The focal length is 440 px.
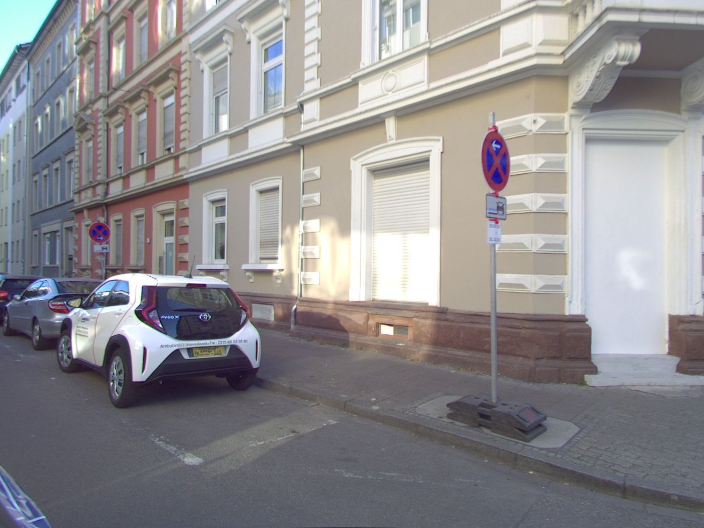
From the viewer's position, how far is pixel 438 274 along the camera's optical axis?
7.02m

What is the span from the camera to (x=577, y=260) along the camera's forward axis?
5981 mm

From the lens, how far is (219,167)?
38.9 ft

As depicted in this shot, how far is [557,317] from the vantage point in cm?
584

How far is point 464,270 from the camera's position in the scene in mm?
6726

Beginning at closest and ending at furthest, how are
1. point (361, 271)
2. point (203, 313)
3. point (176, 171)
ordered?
1. point (203, 313)
2. point (361, 271)
3. point (176, 171)

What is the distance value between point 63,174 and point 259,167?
17.9 m

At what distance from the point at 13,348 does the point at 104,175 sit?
38.4 feet

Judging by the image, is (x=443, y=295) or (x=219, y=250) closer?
(x=443, y=295)

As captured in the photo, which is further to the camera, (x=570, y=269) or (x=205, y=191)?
(x=205, y=191)

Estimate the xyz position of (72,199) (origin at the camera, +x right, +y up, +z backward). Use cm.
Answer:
(-1376, 307, -2150)

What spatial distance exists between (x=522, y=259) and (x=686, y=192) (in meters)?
2.41

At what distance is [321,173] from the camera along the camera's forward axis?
895 centimetres

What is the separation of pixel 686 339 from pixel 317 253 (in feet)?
20.1

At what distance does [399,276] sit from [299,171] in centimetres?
351

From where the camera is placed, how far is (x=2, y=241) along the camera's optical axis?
34.4m

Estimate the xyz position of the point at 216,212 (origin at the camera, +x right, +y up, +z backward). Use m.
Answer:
(-3.96, 1.47, -12.81)

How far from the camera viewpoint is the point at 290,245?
992cm

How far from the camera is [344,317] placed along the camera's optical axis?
326 inches

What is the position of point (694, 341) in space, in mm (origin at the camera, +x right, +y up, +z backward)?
(4572, -1005, -5905)

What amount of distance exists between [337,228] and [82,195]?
1680cm

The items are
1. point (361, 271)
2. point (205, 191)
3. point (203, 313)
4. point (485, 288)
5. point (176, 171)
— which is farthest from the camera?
point (176, 171)

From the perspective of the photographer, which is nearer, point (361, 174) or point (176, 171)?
point (361, 174)
